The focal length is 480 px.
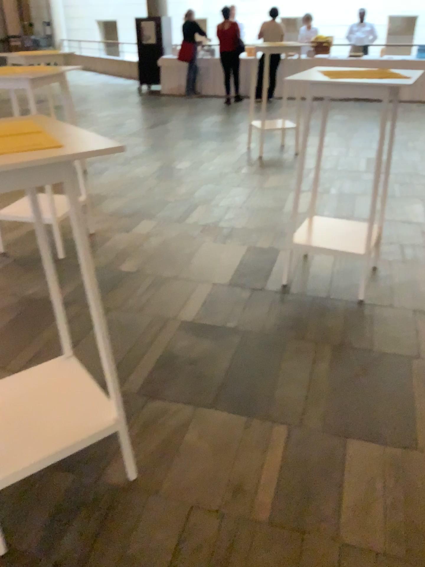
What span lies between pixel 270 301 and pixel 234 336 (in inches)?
16.1

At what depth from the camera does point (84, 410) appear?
164 centimetres

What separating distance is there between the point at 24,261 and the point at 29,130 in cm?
217

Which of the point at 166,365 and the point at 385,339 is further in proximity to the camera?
the point at 385,339

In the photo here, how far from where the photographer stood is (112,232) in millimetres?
3701

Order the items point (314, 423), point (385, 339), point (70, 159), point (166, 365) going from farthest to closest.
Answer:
point (385, 339) > point (166, 365) > point (314, 423) > point (70, 159)

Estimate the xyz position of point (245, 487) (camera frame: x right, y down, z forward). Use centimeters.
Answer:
(11, 73, 169)

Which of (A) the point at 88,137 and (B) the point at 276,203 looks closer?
(A) the point at 88,137

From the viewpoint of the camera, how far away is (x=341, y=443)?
1.86m

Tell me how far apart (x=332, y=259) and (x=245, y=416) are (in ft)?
5.25

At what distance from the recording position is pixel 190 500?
1.64 m

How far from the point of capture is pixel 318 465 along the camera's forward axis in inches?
69.7

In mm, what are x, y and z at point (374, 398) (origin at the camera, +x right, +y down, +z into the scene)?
(699, 508, 2076)

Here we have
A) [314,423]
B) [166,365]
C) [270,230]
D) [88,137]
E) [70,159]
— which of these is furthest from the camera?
[270,230]

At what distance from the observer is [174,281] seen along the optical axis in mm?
3021

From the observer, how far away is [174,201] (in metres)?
4.33

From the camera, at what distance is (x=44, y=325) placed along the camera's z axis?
2604 mm

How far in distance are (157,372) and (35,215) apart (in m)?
0.93

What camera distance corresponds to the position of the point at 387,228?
3.66 metres

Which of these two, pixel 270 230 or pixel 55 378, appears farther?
pixel 270 230

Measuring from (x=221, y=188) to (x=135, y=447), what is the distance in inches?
127

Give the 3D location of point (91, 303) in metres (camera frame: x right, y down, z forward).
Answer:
(-0.36, 0.06, 1.38)

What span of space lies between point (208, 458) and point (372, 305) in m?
1.42
